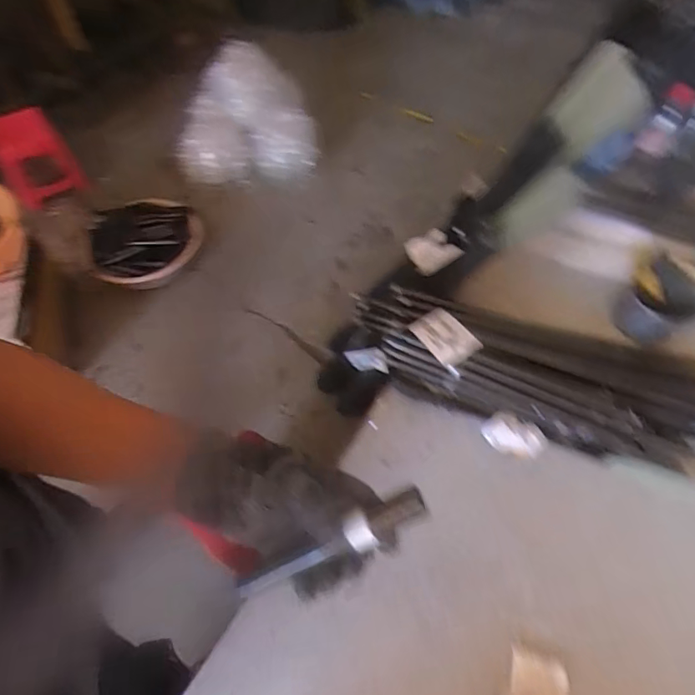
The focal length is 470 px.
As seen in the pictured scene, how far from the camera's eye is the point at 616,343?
0.873 metres

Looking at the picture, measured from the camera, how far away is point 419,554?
2.326 ft

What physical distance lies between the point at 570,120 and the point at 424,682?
3.190 feet

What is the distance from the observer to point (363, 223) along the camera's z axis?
1906 mm

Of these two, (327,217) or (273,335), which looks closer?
(273,335)

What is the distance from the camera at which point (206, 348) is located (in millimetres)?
1629

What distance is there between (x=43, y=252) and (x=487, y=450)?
1.679 metres

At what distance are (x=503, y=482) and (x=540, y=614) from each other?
18.7cm

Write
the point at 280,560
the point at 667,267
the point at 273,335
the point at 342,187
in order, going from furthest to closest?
the point at 342,187 > the point at 273,335 > the point at 667,267 > the point at 280,560

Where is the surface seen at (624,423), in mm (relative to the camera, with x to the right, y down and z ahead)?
(449, 122, 754)

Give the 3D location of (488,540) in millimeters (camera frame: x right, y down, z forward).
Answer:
(215, 295, 711)

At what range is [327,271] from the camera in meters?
1.689

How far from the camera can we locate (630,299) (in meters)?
0.895

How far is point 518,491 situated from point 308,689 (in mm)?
416

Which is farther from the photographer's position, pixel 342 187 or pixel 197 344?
pixel 342 187

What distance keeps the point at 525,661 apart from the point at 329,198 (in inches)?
66.96

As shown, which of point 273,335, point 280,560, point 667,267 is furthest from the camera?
point 273,335

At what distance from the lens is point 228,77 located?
181.8 centimetres

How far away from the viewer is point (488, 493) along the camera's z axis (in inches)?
29.49

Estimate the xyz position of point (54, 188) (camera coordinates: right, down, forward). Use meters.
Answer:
(-1.135, -0.617, 1.805)

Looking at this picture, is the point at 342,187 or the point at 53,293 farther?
the point at 342,187

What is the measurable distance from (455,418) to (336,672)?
416mm

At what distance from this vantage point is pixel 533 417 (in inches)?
30.62
